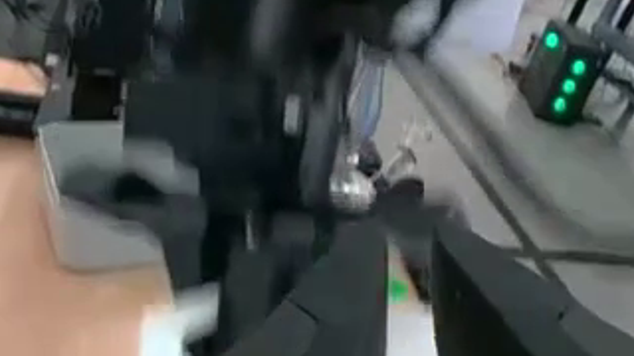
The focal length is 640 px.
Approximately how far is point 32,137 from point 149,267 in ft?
0.828

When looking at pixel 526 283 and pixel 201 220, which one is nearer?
pixel 526 283

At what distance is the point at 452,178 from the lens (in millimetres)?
2798

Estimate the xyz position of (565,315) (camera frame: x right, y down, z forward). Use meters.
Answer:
(0.028, 0.016, 0.071)

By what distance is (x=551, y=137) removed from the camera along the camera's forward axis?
348.4 cm

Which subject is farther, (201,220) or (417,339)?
(417,339)

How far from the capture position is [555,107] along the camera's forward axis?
3.674 m

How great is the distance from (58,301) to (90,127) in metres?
0.187

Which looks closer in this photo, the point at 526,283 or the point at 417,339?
the point at 526,283

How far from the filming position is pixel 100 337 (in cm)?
53.9

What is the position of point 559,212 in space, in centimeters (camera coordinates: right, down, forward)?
(105.5, 14.9, 272.2)

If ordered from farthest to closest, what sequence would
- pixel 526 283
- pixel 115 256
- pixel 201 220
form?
pixel 115 256 > pixel 201 220 > pixel 526 283

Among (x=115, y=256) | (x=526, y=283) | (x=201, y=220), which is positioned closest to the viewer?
(x=526, y=283)

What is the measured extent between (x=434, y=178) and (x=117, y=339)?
2322mm

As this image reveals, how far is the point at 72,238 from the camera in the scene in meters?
0.588

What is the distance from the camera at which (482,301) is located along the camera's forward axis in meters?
0.078

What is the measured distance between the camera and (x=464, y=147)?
122.50 inches

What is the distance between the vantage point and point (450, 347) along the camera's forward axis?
92mm

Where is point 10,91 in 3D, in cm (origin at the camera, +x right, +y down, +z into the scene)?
(-37.4, -10.6, 78.5)

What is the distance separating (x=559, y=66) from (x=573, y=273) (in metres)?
1.576

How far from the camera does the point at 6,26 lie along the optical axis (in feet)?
8.220

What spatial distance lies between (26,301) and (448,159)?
254.4 cm
